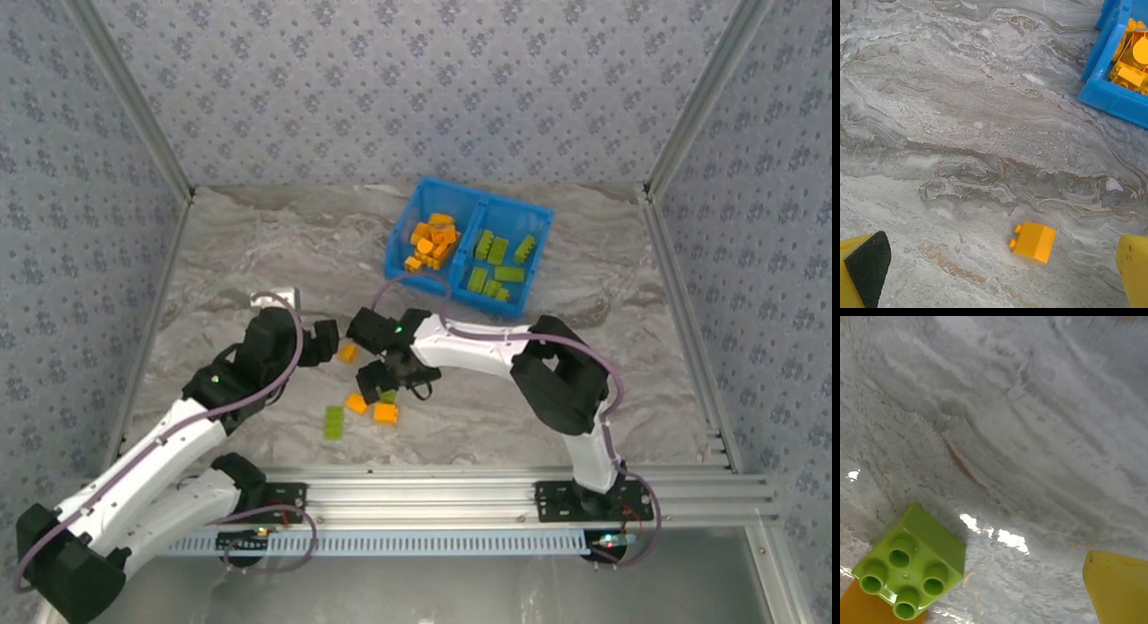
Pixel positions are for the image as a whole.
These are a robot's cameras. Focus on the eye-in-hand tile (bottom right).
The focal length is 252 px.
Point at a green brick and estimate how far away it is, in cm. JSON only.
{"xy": [911, 562], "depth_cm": 9.0}
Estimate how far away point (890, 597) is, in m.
0.097
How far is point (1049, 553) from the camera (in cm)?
10.8
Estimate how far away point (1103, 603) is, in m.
0.083
